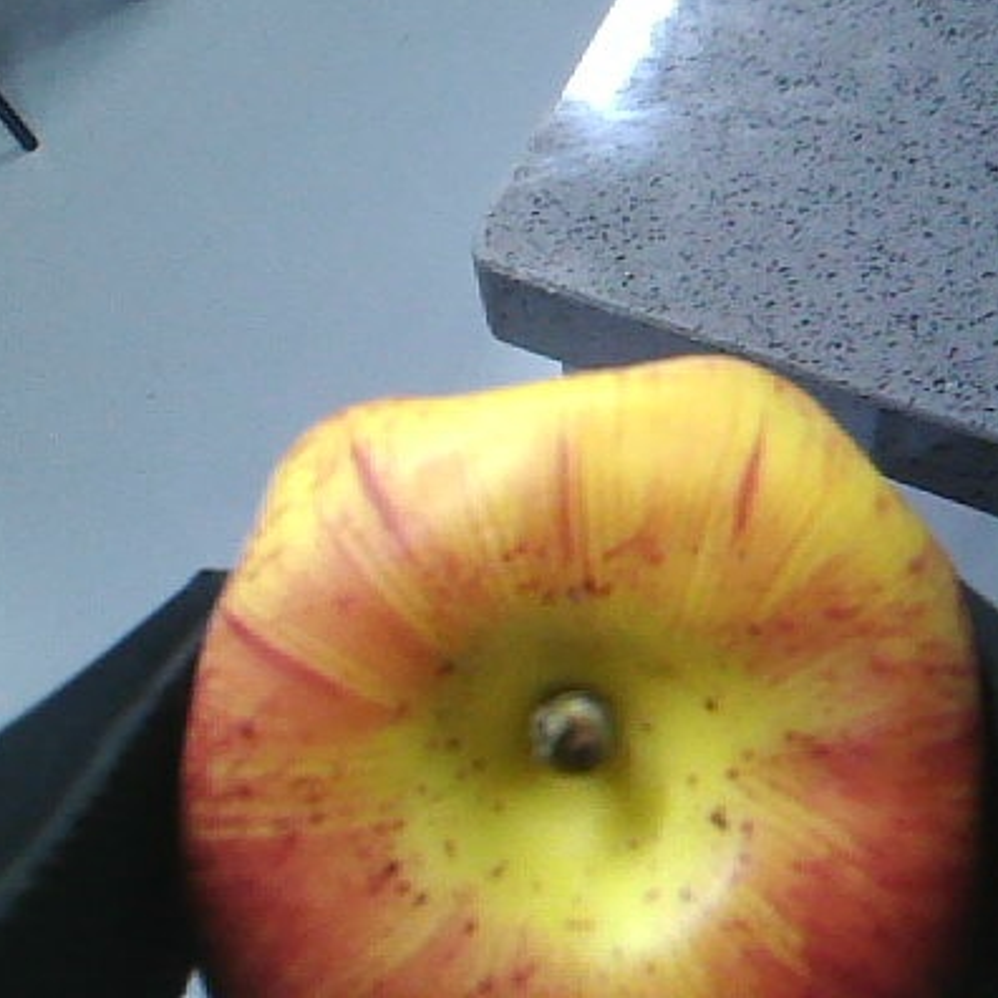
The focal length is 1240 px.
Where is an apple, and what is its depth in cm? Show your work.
Location: (585, 684)
Opposite edges: (197, 677), (976, 677)
Span in pixels = 976 - 197 = 779 px
Real span ~ 5.8 cm
Depth = focal length * real span / span in pixels = 1240 * 5.8 / 779 = 9.2 cm
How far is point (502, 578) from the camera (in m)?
0.090
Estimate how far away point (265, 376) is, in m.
1.346
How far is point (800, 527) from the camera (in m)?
0.091
